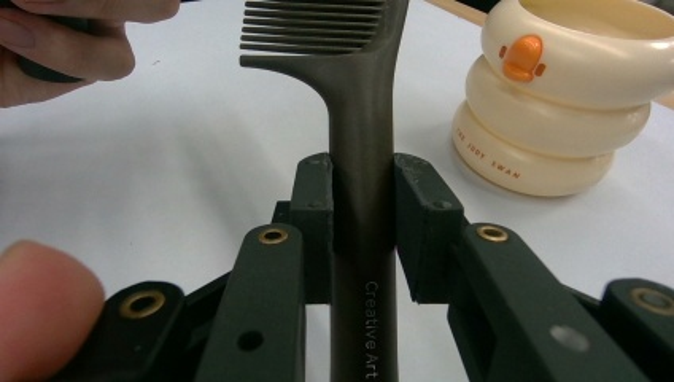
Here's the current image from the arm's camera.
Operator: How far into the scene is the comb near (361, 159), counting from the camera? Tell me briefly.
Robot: Maybe 9.8 cm.
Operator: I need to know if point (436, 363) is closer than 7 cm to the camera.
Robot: nope
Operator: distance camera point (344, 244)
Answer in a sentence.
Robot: That's 9.8 cm.
